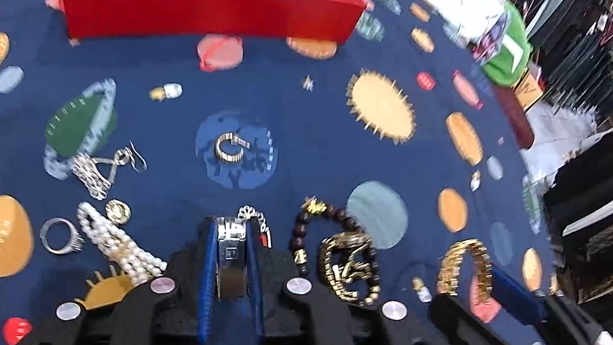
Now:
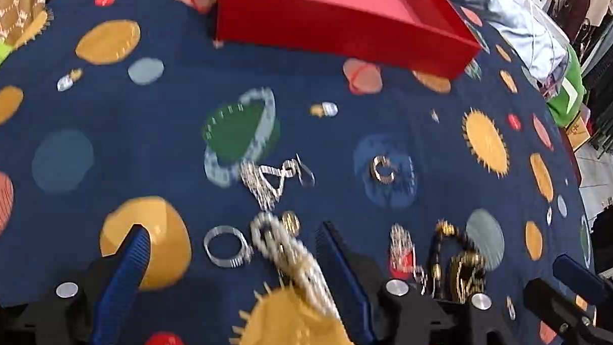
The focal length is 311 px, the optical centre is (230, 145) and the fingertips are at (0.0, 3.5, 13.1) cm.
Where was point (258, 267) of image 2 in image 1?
[90, 254]
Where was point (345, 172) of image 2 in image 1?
[185, 153]
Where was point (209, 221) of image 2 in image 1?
[47, 213]
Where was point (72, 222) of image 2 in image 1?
out of view
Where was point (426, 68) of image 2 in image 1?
[304, 35]
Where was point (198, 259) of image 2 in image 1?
[39, 248]
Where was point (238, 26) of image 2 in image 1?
[89, 22]
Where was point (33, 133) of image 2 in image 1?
out of view
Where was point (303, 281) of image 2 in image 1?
[125, 266]
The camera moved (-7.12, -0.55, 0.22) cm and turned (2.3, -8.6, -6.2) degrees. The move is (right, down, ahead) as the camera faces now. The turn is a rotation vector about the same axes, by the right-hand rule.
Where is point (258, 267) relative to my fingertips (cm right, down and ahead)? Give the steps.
In image 1: (90, 254)
Lens distortion: too large to triangulate
Depth by eye ≈ 14.7 cm
Right of the camera ≈ 1.4 cm
Down from the camera ≈ 6.1 cm
From the fingertips = (right, down, depth) − fingertips = (1.4, 6.1, 14.7) − (0.0, 3.5, 13.1) = (1.4, 2.6, 1.6) cm
If I closed now, would that point be between the fingertips? no
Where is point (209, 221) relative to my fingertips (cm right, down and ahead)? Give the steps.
In image 1: (47, 213)
Lens distortion: too large to triangulate
Depth by eye ≈ 15.7 cm
Right of the camera = (x − centre x) × depth / focal length = (209 − 230) × 15.7 / 311 = -1.1 cm
Down from the camera = (y − centre y) × depth / focal length = (221 − 145) × 15.7 / 311 = 3.8 cm
From the fingertips = (right, down, depth) − fingertips = (-1.1, 3.8, 15.7) − (0.0, 3.5, 13.1) = (-1.1, 0.3, 2.6) cm
If I closed now, would that point be between the fingertips? no
